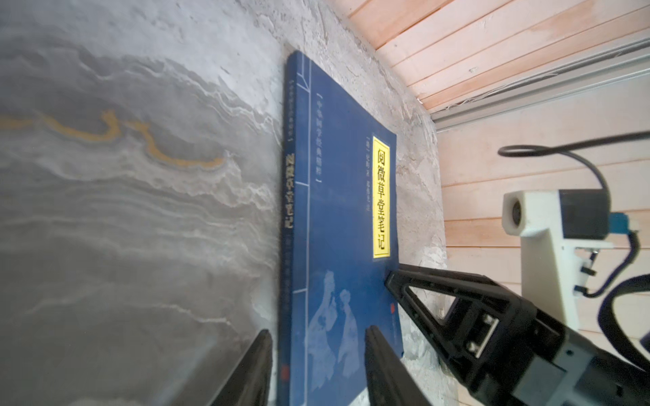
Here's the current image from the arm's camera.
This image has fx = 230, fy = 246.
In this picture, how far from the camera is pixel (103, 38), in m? It's about 0.066 meters away.
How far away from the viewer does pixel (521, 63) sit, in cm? Depth: 32.4 centimeters.
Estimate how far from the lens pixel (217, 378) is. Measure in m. Close to 0.084 meters.
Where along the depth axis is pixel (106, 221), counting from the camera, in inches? It's about 2.5 inches away.
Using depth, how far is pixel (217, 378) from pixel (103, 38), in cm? That's roughly 11.0 centimeters.
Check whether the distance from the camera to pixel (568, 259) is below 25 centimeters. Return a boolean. True
